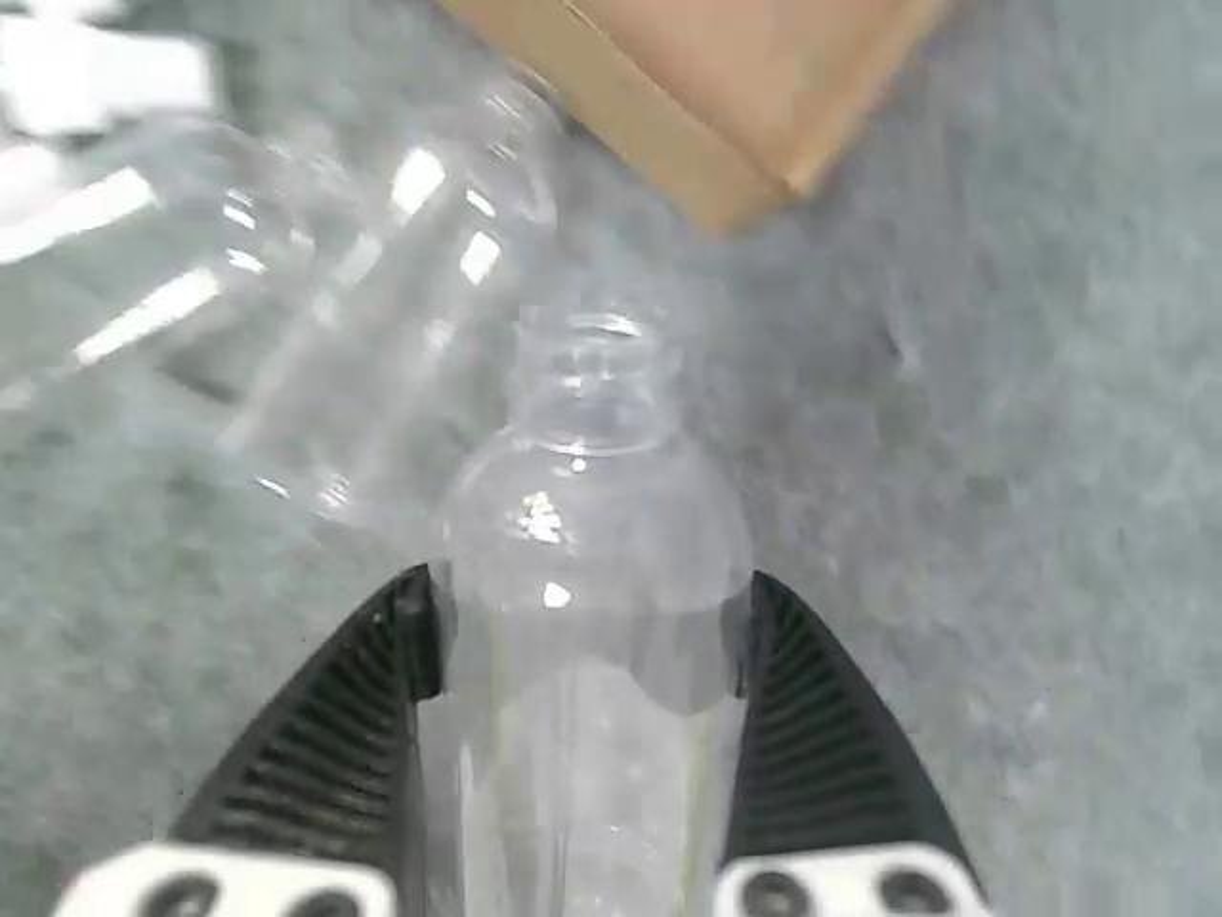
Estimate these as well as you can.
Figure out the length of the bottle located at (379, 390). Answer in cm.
12.0cm

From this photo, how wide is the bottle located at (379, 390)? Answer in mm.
48mm

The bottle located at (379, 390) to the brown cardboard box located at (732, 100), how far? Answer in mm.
121mm

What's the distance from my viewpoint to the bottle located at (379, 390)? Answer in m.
0.222m

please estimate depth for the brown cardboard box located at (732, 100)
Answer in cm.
23.1cm

